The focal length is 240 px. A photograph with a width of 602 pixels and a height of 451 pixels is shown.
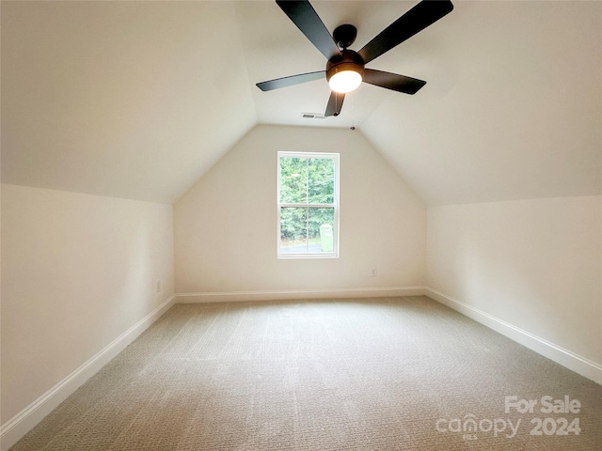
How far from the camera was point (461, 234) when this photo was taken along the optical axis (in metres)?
2.87

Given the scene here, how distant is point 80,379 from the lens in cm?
162

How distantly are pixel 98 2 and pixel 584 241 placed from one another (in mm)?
3152

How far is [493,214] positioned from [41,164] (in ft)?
11.8

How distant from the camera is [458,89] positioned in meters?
1.79

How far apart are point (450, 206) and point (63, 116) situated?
364 cm

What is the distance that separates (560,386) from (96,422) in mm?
2917

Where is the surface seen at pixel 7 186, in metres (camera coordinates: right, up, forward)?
(-1.48, 0.20, 1.19)

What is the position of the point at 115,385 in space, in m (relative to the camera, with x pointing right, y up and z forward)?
(-1.28, -1.10, 1.62)

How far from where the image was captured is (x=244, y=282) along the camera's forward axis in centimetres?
326

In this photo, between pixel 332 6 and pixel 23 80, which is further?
pixel 332 6

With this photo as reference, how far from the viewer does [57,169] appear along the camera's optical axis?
1364 mm

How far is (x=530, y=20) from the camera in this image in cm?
121

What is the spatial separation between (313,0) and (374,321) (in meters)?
2.80

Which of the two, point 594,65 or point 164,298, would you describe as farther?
point 164,298

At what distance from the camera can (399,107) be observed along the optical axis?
2.39m

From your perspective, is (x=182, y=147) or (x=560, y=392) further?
(x=182, y=147)

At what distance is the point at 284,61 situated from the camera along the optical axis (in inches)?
75.0

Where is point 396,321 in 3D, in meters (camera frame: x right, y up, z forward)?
(1.06, -1.07, 2.63)

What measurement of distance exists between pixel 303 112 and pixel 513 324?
3.10 metres

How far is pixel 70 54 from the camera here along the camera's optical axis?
3.27 ft

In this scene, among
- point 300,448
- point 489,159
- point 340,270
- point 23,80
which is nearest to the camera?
point 23,80

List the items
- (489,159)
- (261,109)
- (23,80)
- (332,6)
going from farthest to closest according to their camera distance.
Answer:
(261,109), (489,159), (332,6), (23,80)
